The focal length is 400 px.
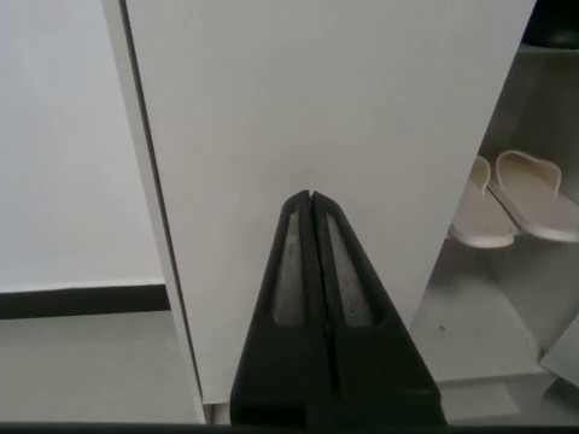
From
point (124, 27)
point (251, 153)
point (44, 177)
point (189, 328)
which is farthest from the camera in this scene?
point (44, 177)

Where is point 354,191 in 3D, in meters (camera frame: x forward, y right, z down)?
(0.316, 0.051, -0.020)

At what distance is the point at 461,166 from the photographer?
31.9 centimetres

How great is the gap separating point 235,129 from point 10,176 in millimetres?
508

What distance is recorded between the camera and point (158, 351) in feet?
2.408

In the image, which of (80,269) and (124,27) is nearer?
(124,27)

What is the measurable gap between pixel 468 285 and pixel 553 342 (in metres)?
0.154

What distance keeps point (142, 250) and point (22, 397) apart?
322 mm

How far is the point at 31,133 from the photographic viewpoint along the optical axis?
55.4 centimetres

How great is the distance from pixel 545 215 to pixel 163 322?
662mm

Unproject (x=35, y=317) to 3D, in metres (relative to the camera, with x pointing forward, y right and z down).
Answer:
(0.763, -0.500, 0.199)

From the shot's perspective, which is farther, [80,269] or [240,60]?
[80,269]

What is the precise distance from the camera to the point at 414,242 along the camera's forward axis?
0.368 m

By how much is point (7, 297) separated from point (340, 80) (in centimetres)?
77.6

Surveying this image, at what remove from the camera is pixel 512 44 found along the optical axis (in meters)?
0.261

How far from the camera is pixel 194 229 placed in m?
0.313

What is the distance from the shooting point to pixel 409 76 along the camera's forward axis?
264 mm

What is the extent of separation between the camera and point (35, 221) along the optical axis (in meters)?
0.645

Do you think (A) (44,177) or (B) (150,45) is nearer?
(B) (150,45)

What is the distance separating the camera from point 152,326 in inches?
30.25

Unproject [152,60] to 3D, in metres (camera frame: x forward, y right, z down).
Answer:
(0.230, -0.080, -0.091)

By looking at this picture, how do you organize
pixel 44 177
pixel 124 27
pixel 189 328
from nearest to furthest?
pixel 124 27
pixel 189 328
pixel 44 177

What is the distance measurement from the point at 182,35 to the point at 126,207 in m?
0.482
